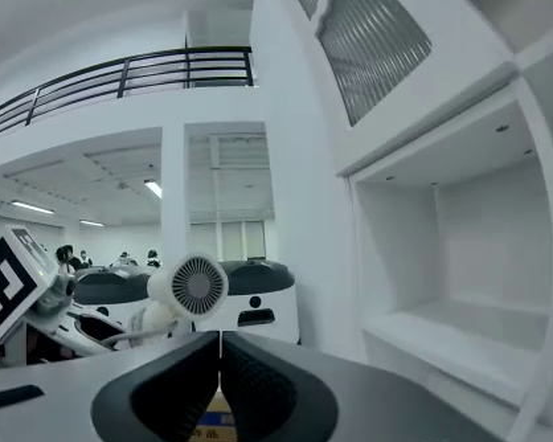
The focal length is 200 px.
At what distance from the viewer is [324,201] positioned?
3.011 ft

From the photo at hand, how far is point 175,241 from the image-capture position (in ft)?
4.902

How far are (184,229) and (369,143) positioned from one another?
1545mm

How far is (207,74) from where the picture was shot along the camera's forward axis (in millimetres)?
2038

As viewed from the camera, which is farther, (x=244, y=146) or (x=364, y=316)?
(x=244, y=146)

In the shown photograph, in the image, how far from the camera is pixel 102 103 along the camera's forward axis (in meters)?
1.462

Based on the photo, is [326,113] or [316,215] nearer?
[326,113]

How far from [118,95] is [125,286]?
2399mm

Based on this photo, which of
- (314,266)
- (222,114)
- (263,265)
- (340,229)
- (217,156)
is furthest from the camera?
(217,156)

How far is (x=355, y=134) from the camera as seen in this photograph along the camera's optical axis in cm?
31.0

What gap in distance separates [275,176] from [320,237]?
93.9cm

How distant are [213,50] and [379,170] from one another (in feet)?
9.519

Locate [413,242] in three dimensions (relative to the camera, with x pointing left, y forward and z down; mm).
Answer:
(-268, 370, 38)

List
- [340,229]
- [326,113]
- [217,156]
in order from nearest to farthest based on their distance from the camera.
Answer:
1. [326,113]
2. [340,229]
3. [217,156]

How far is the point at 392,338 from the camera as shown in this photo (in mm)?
249

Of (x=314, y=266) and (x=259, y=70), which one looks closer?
(x=314, y=266)

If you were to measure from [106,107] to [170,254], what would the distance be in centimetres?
173.6

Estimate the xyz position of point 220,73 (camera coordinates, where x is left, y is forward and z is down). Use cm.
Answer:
(58.7, 208.5, -180.6)

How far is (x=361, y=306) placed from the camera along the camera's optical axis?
0.325 m

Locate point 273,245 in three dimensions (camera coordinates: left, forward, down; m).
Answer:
(0.077, 5.244, 0.636)

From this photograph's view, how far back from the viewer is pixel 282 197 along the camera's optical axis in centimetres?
159.6

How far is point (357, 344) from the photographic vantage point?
31.6 cm

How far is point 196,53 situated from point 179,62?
27.2cm
